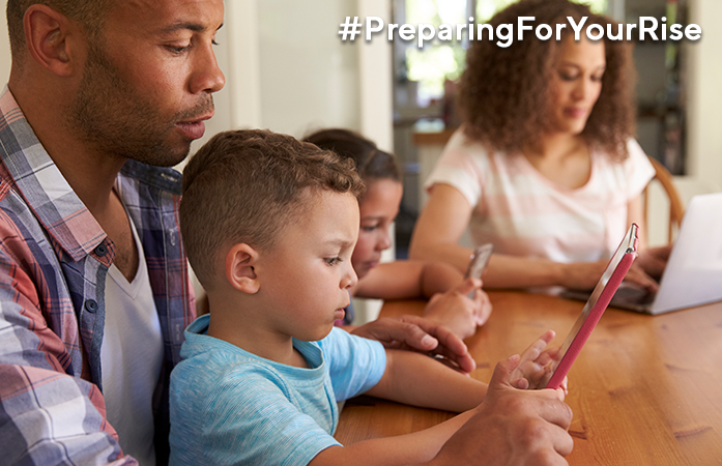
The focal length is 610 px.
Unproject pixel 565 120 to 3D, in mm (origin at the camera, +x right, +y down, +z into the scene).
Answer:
(546, -301, 1635)

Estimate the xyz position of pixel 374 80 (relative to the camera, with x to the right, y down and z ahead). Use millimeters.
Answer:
(54, -612, 2445)

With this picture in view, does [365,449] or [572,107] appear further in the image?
[572,107]

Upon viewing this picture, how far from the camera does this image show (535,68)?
1647 mm

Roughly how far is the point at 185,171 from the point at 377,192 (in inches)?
19.3

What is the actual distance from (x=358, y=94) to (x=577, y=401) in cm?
187

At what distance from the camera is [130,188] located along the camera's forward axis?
0.90 metres

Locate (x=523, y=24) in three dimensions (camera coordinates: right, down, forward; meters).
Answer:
(0.45, -0.58, 1.69)

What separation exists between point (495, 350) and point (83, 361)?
60 cm

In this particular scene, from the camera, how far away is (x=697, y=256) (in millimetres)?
1118

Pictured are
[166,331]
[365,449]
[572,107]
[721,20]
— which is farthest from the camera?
[721,20]

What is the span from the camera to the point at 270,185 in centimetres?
65

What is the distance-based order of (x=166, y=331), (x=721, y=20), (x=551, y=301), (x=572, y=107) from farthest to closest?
1. (x=721, y=20)
2. (x=572, y=107)
3. (x=551, y=301)
4. (x=166, y=331)

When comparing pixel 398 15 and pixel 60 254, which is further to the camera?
pixel 398 15

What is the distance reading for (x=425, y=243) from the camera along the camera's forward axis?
1.57 metres

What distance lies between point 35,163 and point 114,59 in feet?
0.48

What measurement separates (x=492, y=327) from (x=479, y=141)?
775mm

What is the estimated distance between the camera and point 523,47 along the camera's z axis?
67.1 inches

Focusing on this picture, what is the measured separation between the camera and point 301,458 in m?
0.53

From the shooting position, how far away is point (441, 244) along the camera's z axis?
1.55m

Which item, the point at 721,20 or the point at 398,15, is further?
the point at 398,15

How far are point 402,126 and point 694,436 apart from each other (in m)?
5.29

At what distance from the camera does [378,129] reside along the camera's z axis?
249cm
